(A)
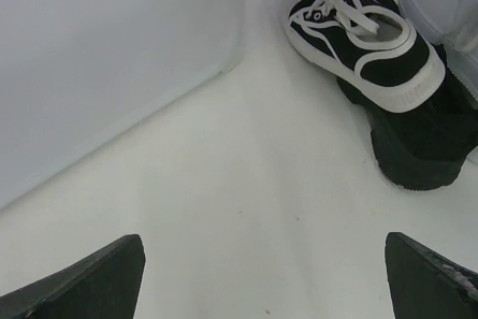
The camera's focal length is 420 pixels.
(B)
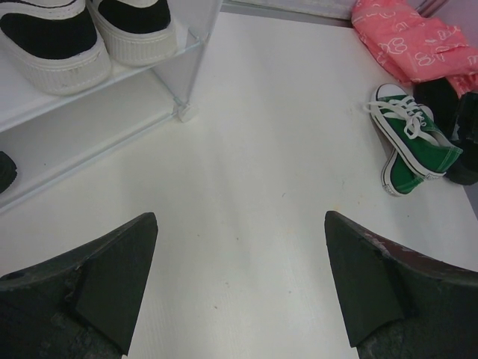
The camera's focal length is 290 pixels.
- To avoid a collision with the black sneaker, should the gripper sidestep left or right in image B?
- Right.
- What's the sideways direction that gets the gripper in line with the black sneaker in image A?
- Right.
